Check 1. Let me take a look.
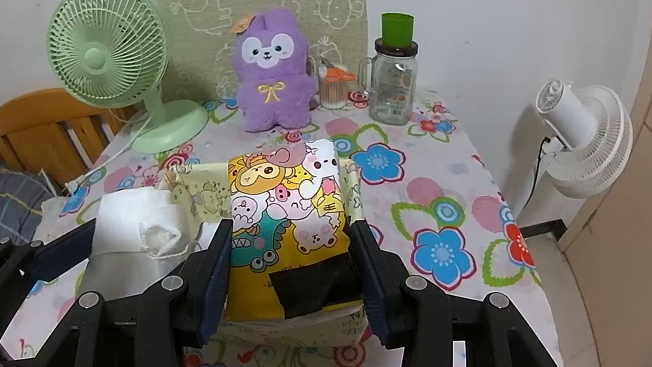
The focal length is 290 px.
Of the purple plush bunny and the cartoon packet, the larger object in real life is the purple plush bunny.
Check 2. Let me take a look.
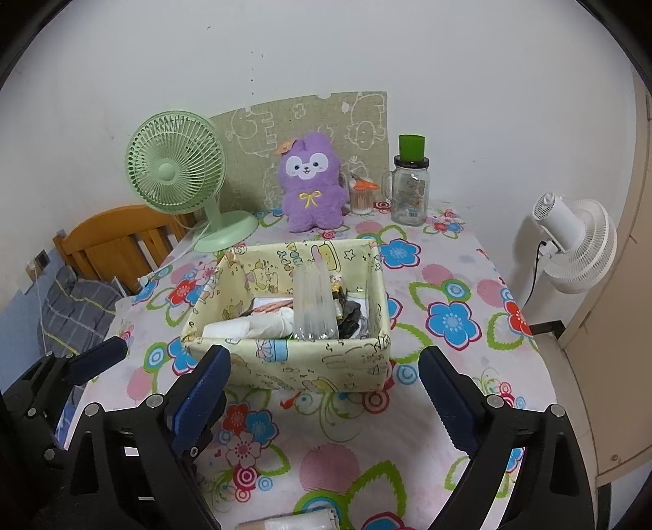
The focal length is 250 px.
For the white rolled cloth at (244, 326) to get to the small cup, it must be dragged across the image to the right.
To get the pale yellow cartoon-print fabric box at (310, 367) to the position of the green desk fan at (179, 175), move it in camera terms 246 mm to the left, 263 mm up and 155 mm forward.
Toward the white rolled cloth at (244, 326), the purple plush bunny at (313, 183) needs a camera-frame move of 47 mm to the left, 235 mm down and 275 mm back.
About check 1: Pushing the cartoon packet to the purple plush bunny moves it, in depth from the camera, farther
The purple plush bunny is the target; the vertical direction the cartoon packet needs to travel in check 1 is up.
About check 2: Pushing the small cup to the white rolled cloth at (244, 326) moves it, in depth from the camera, closer
